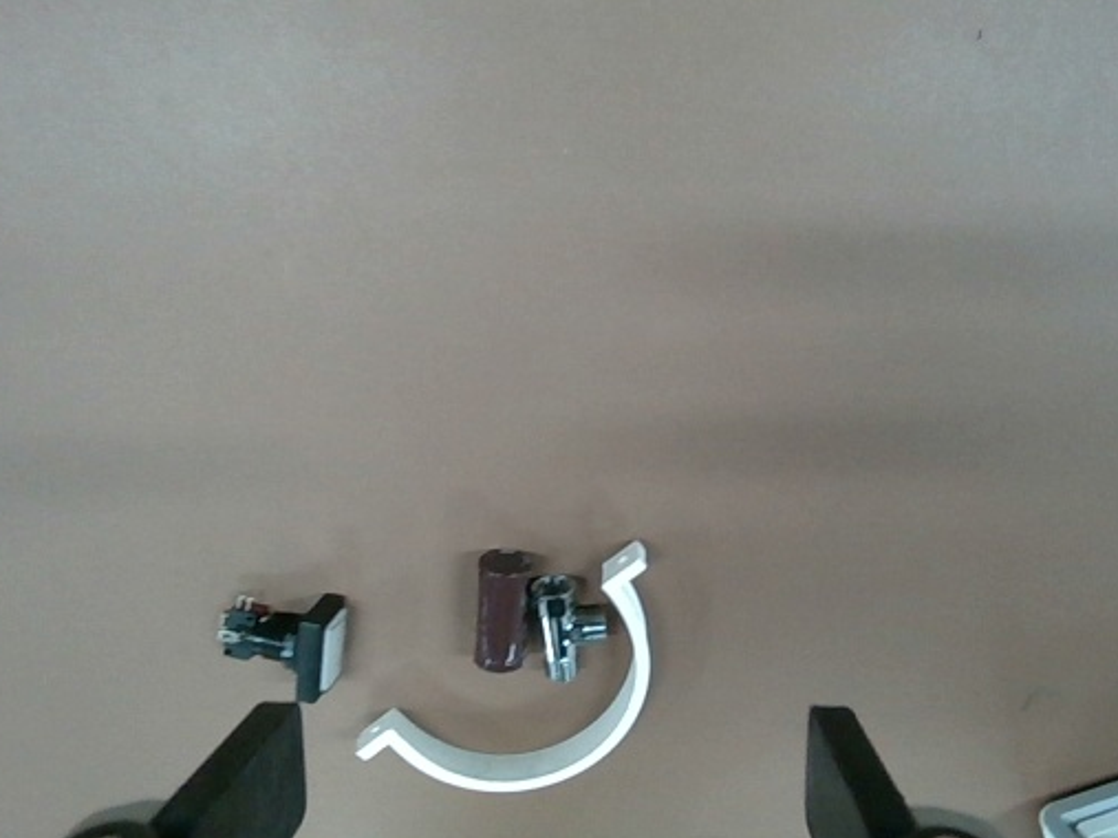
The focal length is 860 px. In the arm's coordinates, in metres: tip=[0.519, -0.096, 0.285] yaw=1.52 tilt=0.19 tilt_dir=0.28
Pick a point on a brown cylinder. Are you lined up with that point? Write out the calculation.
Brown cylinder: pixel (501, 620)
Where the gripper would land: (552, 402)
Offset right in the picture ≈ -0.031 m
Offset up in the picture ≈ -0.113 m
Picture right, in the arm's axes = (cos(yaw), sin(yaw)) = (cos(1.52), sin(1.52)) = (0.051, 0.999)
Picture up, in the arm's axes = (-sin(yaw), cos(yaw)) = (-0.999, 0.051)
Move = offset right · picture right + offset up · picture up = -0.031 · (0.051, 0.999) + (-0.113) · (-0.999, 0.051) = (0.111, -0.037) m
Target = tip + move = (0.519, -0.096) + (0.111, -0.037) = (0.630, -0.133) m
Length of the move = √(0.111² + (-0.037)²) = 0.117 m
Lined up (within 0.02 m)? 0.117 ≥ 0.02, so no
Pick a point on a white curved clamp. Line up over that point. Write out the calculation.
White curved clamp: pixel (486, 772)
Where the gripper would land: (552, 402)
Offset right in the picture ≈ -0.047 m
Offset up in the picture ≈ -0.219 m
Picture right, in the arm's axes = (cos(yaw), sin(yaw)) = (cos(1.52), sin(1.52)) = (0.051, 0.999)
Picture up, in the arm's axes = (-sin(yaw), cos(yaw)) = (-0.999, 0.051)
Move = offset right · picture right + offset up · picture up = -0.047 · (0.051, 0.999) + (-0.219) · (-0.999, 0.051) = (0.216, -0.058) m
Target = tip + move = (0.519, -0.096) + (0.216, -0.058) = (0.735, -0.154) m
Length of the move = √(0.216² + (-0.058)²) = 0.224 m
Lined up already (within 0.02 m)? 0.224 ≥ 0.02, so no
